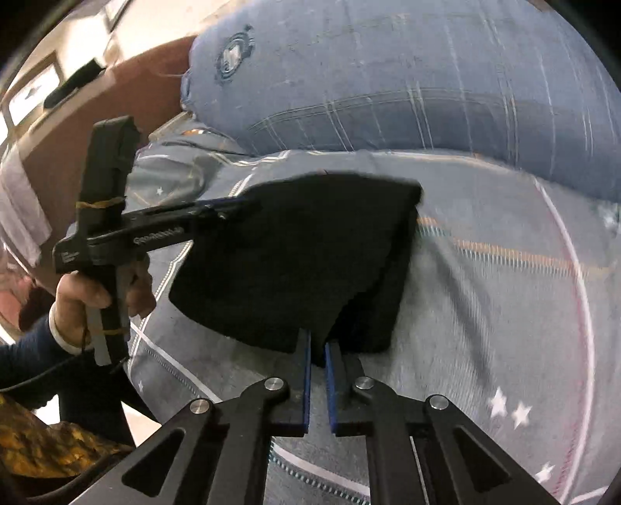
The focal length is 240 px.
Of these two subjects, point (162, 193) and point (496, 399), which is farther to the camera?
point (162, 193)

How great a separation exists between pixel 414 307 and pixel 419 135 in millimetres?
320

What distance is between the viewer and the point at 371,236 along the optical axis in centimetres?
14.9

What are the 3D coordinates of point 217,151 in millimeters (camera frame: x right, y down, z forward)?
(-226, -299, 492)

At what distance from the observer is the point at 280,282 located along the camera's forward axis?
160 mm

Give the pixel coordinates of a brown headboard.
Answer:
(116, 108)

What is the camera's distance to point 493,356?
0.111 metres

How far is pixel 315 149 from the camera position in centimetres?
44.0

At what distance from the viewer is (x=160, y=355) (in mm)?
213

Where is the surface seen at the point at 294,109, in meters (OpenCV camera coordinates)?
(-0.032, -0.326, 0.389)

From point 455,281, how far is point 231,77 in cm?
61.4

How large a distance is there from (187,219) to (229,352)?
11.2 cm

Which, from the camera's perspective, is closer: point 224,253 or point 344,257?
point 344,257

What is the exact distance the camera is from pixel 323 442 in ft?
0.403

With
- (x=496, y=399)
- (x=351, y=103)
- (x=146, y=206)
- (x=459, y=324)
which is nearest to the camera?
(x=496, y=399)

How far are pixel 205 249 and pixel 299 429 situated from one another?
174 mm

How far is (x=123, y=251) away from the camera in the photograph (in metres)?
0.112

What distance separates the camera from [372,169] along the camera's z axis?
0.298 m
